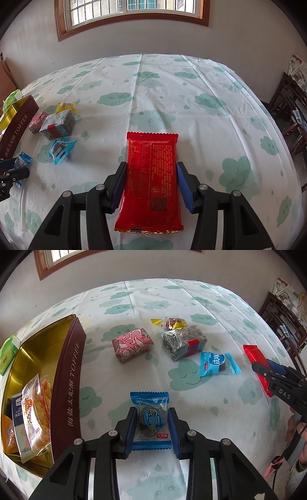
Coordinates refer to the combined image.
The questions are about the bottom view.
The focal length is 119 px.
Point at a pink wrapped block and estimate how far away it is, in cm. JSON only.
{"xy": [132, 345], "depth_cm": 14.2}
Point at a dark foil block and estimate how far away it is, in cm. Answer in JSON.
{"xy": [182, 342], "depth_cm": 14.2}
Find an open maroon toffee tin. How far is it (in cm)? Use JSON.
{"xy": [70, 382], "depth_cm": 11.9}
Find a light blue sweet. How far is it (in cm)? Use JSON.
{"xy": [217, 363], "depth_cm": 13.3}
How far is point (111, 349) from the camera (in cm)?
17.0
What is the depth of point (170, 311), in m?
0.22
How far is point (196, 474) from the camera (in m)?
0.04
